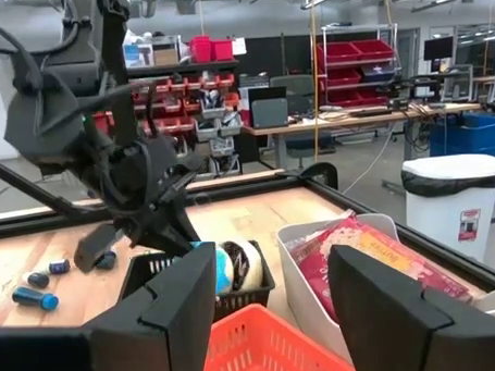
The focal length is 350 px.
Query: Does the claw lie to the right of the blue cap at 50,300 here? Answer yes or no.
Result: Yes
Query: Going by the photo, to move the blue cap at 50,300 to where the orange basket at 264,357 is, would you go right or left?
Result: Right
Query: Which vertical direction in the frame gets the blue cap at 50,300 over to the orange basket at 264,357?
Result: Down
